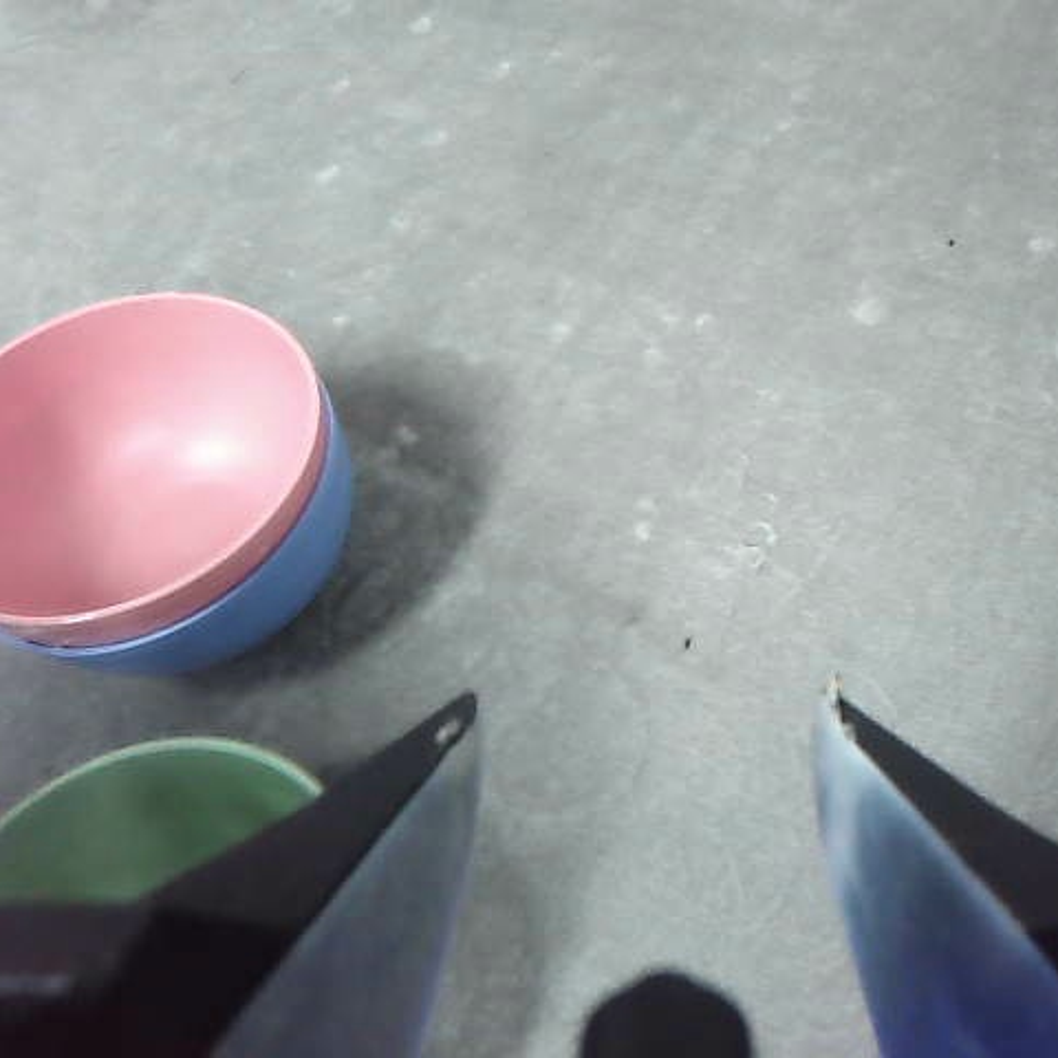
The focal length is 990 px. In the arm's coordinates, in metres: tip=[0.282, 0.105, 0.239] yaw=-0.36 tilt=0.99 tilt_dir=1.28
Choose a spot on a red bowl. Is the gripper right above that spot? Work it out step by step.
Red bowl: at (115, 452)
Going straight down, the gripper lands at: (704, 987)
Gap right in the picture: about -0.244 m
Gap up in the picture: about 0.211 m
Picture right, in the arm's axes = (cos(yaw), sin(yaw)) = (cos(-0.36), sin(-0.36)) = (0.936, -0.352)
Picture up, in the arm's axes = (-sin(yaw), cos(yaw)) = (0.352, 0.936)
Move = gap right * picture right + gap up * picture up = -0.244 * (0.936, -0.352) + 0.211 * (0.352, 0.936) = (-0.154, 0.283) m
New position = tip + move = (0.282, 0.105) + (-0.154, 0.283) = (0.128, 0.388) m
Length of the move = sqrt((-0.154)^2 + 0.283^2) = 0.322 m
Lined up (within 0.02 m)? 0.322 >= 0.02, so no
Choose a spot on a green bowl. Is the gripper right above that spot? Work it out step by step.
Green bowl: at (128, 818)
Going straight down, the gripper lands at: (704, 987)
Gap right in the picture: about -0.187 m
Gap up in the picture: about 0.052 m
Picture right, in the arm's axes = (cos(yaw), sin(yaw)) = (cos(-0.36), sin(-0.36)) = (0.936, -0.352)
Picture up, in the arm's axes = (-sin(yaw), cos(yaw)) = (0.352, 0.936)
Move = gap right * picture right + gap up * picture up = -0.187 * (0.936, -0.352) + 0.052 * (0.352, 0.936) = (-0.157, 0.114) m
New position = tip + move = (0.282, 0.105) + (-0.157, 0.114) = (0.125, 0.219) m
Length of the move = sqrt((-0.157)^2 + 0.114^2) = 0.194 m
Lined up (within 0.02 m)? 0.194 >= 0.02, so no
